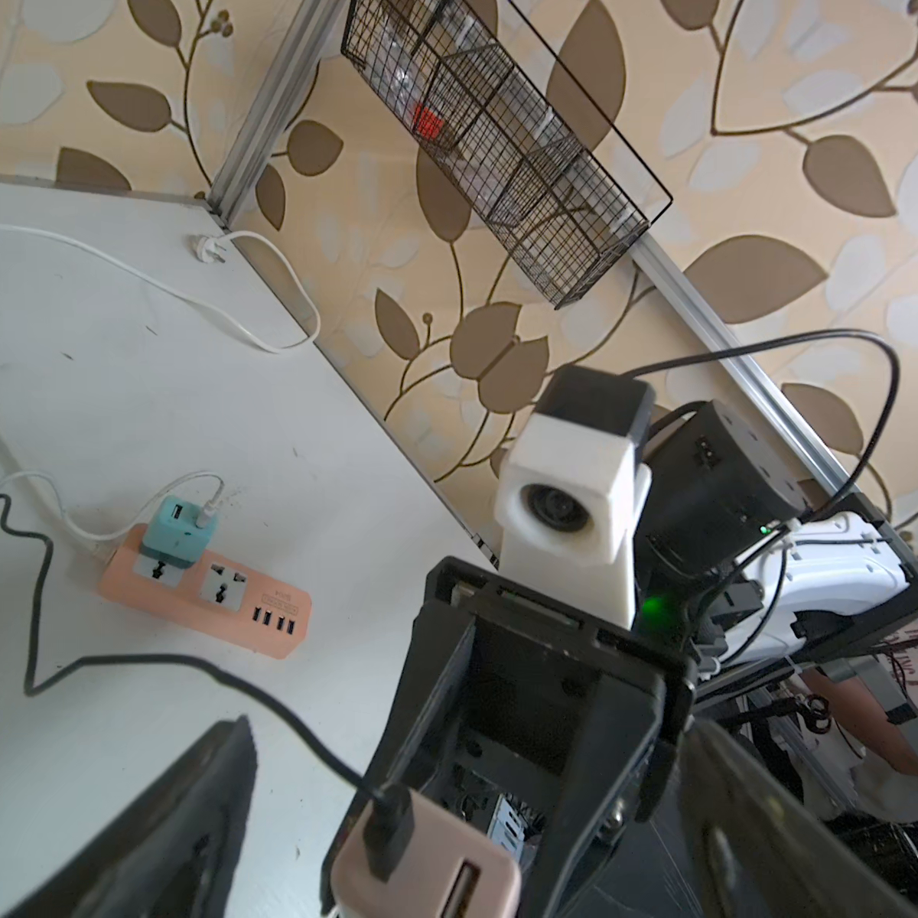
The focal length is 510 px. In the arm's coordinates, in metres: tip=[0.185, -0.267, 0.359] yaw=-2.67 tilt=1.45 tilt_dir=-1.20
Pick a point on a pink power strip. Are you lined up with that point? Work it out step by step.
Pink power strip: pixel (216, 597)
Where the gripper would land if it went straight down: below the image
Offset right in the image ≈ -0.004 m
Offset up in the image ≈ 0.225 m
Image right, in the arm's axes = (cos(yaw), sin(yaw)) = (cos(-2.67), sin(-2.67)) = (-0.891, -0.454)
Image up, in the arm's axes = (-sin(yaw), cos(yaw)) = (0.454, -0.891)
Move = offset right * image right + offset up * image up = -0.004 * (-0.891, -0.454) + 0.225 * (0.454, -0.891) = (0.106, -0.199) m
New position = tip + move = (0.185, -0.267) + (0.106, -0.199) = (0.291, -0.466) m
Distance to move = sqrt(0.106^2 + (-0.199)^2) = 0.225 m
Lined up (within 0.02 m)? 0.225 >= 0.02, so no
